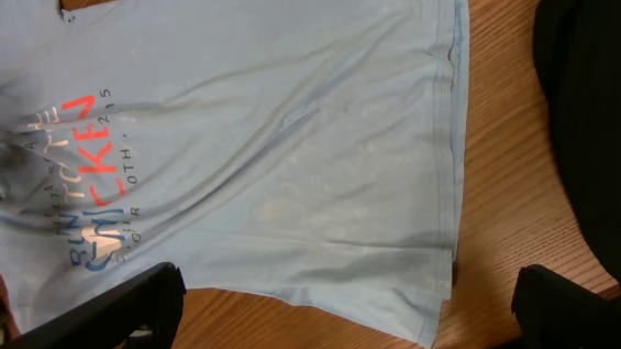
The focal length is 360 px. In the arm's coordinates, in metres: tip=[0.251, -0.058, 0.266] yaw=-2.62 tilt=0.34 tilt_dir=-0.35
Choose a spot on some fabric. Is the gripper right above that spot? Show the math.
Fabric: at (233, 105)
Going straight down, the gripper lands at: (410, 140)
Error right in the image ≈ -0.196 m
Error up in the image ≈ 0.032 m
Image right, in the arm's axes = (cos(yaw), sin(yaw)) = (cos(-2.62), sin(-2.62)) = (-0.867, -0.498)
Image up, in the arm's axes = (-sin(yaw), cos(yaw)) = (0.498, -0.867)
Move = error right × image right + error up × image up = -0.196 × (-0.867, -0.498) + 0.032 × (0.498, -0.867) = (0.186, 0.070) m
Goal = tip + move = (0.251, -0.058) + (0.186, 0.070) = (0.437, 0.012) m
Distance to move = √(0.186² + 0.070²) = 0.199 m
Lined up (within 0.02 m)? 0.199 ≥ 0.02, so no
